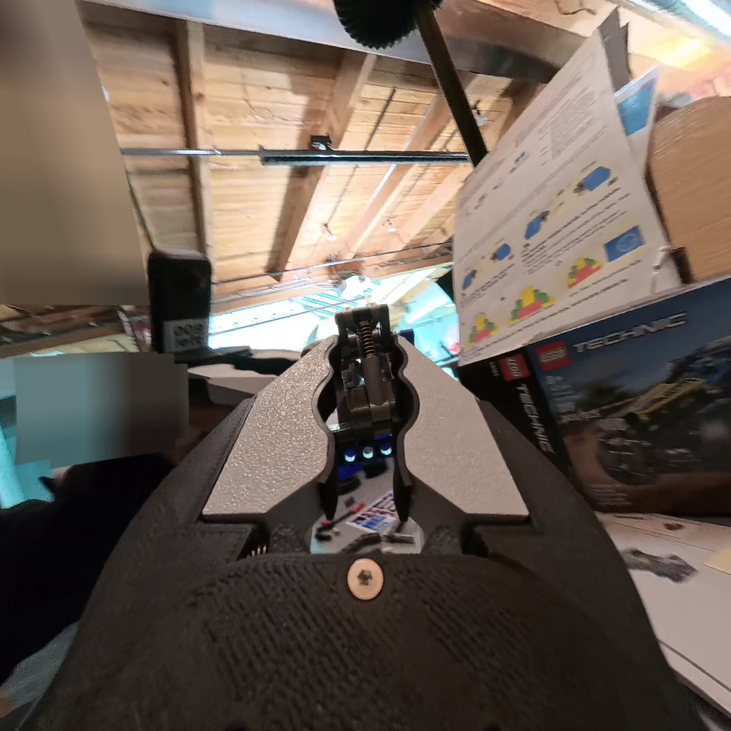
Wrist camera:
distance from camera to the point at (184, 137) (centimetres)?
276.0 cm

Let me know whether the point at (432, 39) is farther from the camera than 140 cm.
no

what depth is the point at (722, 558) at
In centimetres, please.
16.0 cm

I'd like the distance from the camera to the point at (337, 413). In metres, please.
0.134 m

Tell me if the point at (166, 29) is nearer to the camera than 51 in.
no

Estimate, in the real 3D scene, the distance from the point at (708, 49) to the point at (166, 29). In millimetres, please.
5290 mm

